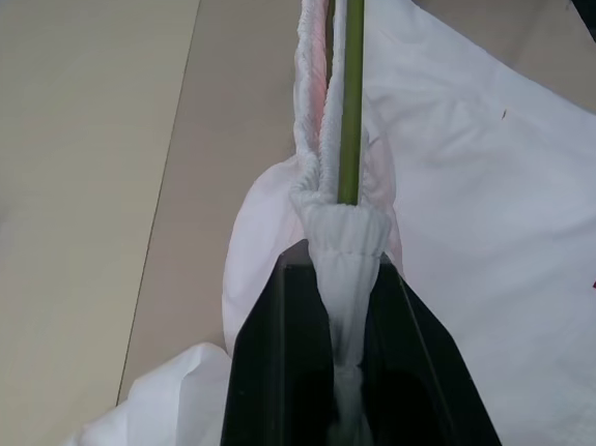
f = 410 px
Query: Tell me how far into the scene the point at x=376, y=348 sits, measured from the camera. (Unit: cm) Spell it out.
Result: Six centimetres.
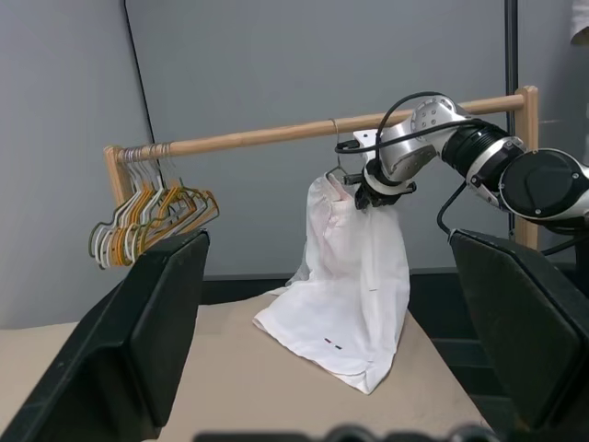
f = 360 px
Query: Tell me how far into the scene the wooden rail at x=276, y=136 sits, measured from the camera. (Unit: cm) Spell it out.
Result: Sixty-seven centimetres.
